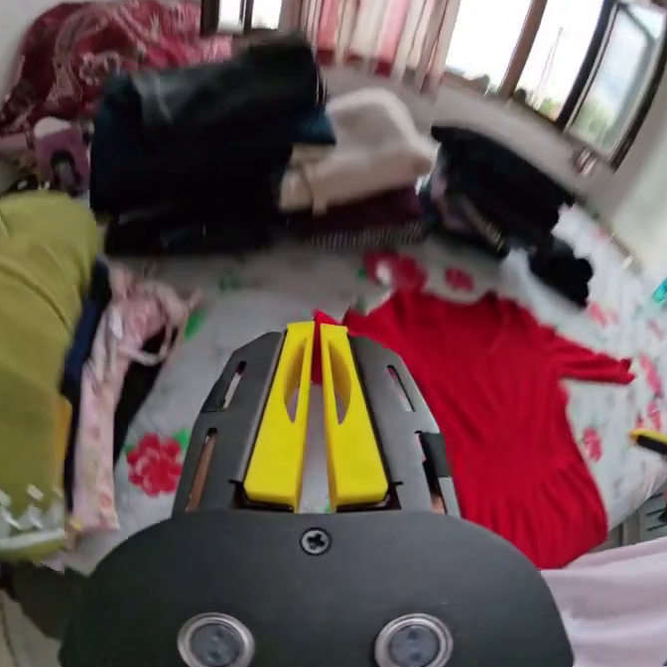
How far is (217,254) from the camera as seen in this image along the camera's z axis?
48.1 centimetres

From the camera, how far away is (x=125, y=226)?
383 millimetres

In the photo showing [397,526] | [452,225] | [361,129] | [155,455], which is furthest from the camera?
[452,225]

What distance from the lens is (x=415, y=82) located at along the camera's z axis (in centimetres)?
109.9

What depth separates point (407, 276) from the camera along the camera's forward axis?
538mm

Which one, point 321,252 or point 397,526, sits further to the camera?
point 321,252

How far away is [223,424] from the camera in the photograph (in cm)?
7.4

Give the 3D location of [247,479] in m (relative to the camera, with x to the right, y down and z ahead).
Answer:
(-0.021, 0.036, 0.062)

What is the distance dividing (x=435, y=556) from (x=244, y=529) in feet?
0.129

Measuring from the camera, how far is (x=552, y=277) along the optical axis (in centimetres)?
62.7

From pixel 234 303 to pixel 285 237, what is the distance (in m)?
0.190

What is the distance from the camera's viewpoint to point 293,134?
0.335 metres

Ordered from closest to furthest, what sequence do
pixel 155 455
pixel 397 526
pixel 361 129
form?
pixel 397 526
pixel 155 455
pixel 361 129

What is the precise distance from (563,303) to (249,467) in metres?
0.872

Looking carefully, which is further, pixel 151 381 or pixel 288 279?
pixel 288 279

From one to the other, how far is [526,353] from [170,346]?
623mm

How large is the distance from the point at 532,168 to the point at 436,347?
0.434m

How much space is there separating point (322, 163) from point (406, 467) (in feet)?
1.575

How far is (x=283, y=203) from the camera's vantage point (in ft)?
1.406

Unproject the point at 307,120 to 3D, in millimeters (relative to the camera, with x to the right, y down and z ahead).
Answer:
(-35, -306, 333)

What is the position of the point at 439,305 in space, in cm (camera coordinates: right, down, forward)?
(19.5, -5.2, 49.5)

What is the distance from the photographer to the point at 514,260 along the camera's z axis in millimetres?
672

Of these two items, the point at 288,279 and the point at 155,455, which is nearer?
the point at 155,455
